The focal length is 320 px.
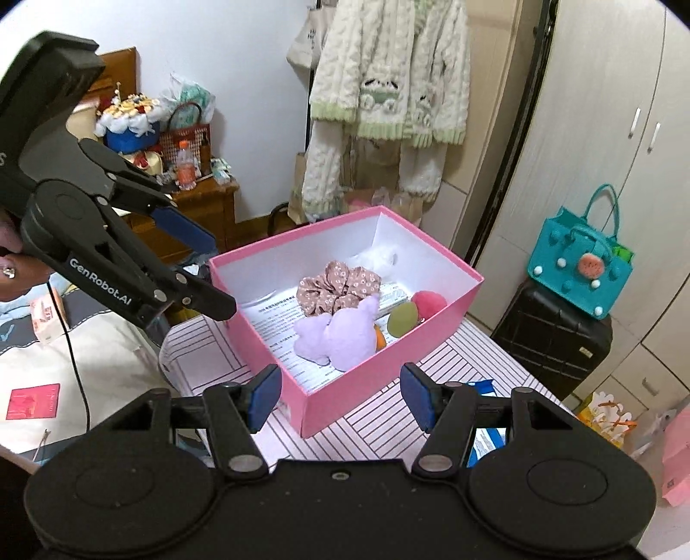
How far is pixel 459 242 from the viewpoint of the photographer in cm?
132.2

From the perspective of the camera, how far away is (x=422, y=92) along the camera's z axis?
852 mm

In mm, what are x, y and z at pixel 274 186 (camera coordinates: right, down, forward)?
(-328, -575, 1549)

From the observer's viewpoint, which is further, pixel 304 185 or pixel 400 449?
pixel 304 185

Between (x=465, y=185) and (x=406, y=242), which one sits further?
(x=465, y=185)

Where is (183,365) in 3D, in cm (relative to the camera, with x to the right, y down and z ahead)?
(-19.4, 8.3, 36.4)

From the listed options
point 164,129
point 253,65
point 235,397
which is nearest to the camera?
point 235,397

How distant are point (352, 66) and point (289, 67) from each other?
0.663 m

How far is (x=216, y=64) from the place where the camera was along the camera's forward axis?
3.177 feet

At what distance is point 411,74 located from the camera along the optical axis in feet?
2.600

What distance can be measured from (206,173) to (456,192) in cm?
96.5

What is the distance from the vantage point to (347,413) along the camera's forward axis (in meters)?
0.354

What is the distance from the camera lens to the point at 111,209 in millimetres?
133

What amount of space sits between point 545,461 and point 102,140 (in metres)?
1.285

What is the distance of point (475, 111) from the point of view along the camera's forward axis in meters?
0.958

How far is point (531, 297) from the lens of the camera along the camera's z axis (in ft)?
2.638

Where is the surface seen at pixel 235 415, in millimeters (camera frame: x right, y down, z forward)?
(-28, 31, 79)

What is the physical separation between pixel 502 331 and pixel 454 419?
3.202 feet

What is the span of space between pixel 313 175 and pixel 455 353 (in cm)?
76.5

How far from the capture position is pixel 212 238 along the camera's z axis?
0.228 metres

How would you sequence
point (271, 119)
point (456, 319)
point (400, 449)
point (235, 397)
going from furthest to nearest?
point (271, 119) > point (456, 319) > point (400, 449) > point (235, 397)

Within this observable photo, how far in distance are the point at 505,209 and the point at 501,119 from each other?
1.169 feet

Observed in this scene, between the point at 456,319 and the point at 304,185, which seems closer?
the point at 456,319
